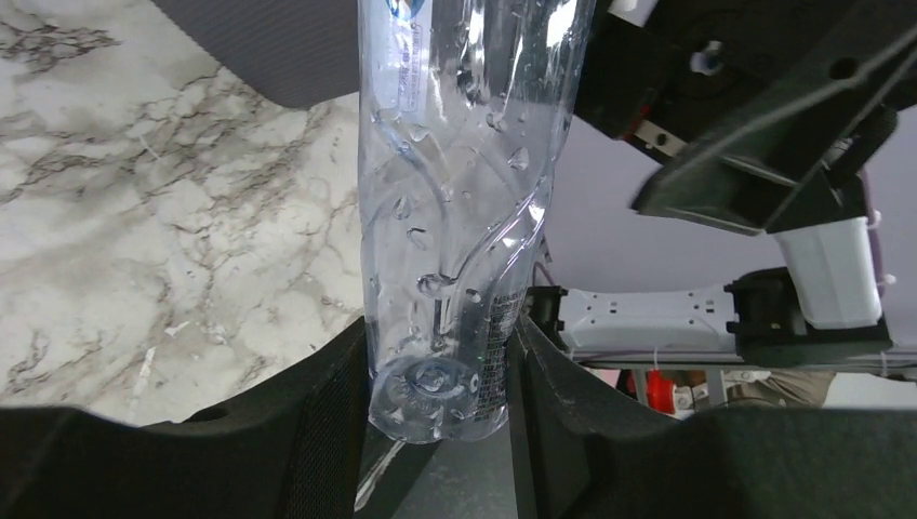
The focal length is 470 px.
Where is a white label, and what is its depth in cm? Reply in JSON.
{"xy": [402, 53], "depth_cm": 9.4}
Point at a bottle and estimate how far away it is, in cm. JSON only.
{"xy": [473, 62], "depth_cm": 9.4}
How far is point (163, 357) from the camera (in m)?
0.339
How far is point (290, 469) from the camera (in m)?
0.066
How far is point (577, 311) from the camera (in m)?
0.592
